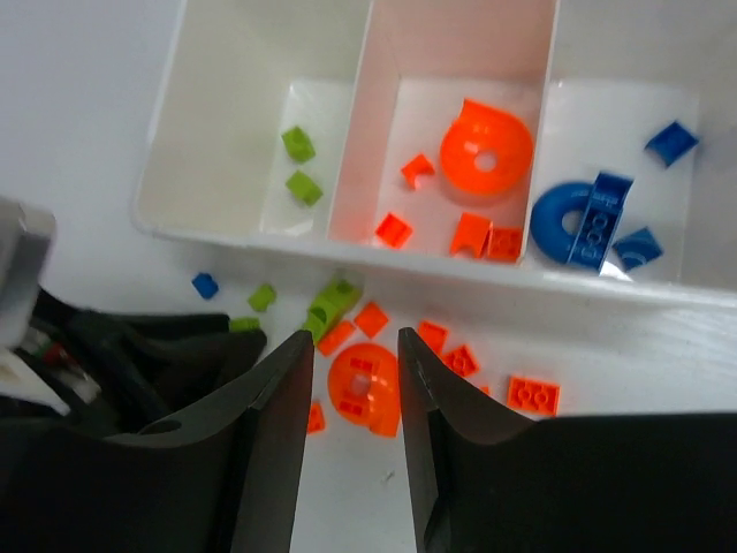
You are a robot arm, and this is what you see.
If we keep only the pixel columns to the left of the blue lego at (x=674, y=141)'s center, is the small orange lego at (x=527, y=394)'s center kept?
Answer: yes
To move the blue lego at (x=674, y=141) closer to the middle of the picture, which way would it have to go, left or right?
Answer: left
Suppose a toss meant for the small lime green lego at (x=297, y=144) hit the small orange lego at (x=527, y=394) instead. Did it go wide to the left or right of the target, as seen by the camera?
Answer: right
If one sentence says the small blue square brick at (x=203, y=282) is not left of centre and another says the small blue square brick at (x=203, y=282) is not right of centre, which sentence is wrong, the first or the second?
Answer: the first
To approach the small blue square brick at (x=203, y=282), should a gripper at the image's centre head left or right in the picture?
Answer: left
